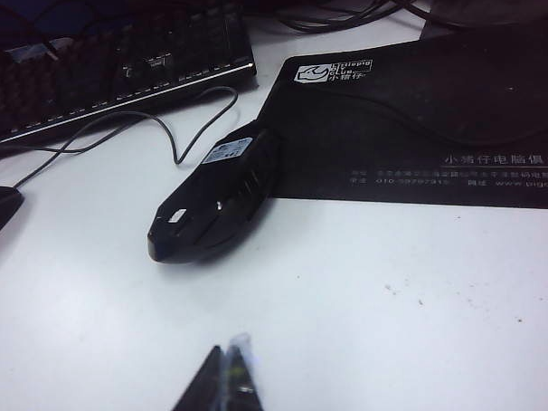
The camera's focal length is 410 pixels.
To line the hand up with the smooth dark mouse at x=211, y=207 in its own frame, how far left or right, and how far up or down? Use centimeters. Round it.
Go 2 cm to the left and 5 cm down.
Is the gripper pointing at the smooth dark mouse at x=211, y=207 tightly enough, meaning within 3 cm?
nope
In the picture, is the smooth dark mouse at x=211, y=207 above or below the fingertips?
The smooth dark mouse at x=211, y=207 appears above the fingertips in the picture.
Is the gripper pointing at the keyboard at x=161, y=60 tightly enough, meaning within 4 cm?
nope
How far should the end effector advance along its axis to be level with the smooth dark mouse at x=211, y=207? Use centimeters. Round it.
Approximately 13 cm.
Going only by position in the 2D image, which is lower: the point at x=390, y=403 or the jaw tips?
In the 2D image, the point at x=390, y=403 appears lower than the jaw tips.
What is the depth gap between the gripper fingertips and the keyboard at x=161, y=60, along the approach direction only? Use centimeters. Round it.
About 37 cm along the axis.
